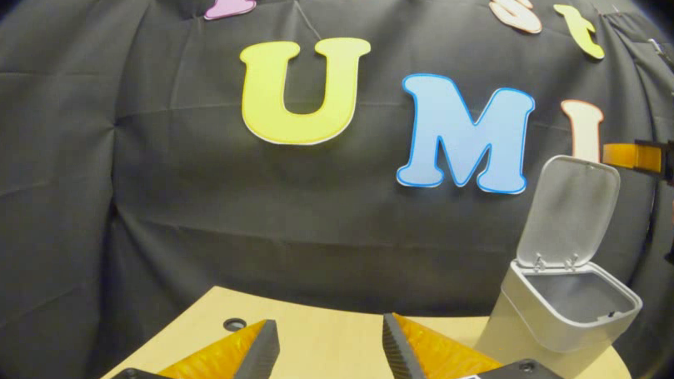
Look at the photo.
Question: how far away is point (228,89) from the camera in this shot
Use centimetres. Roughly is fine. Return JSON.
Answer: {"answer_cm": 71}

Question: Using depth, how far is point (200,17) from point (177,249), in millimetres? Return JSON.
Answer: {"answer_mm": 970}

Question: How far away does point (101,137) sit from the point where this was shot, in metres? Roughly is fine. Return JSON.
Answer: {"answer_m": 0.67}

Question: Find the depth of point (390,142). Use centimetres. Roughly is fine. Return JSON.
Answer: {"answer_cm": 69}

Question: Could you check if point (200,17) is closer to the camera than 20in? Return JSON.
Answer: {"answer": false}

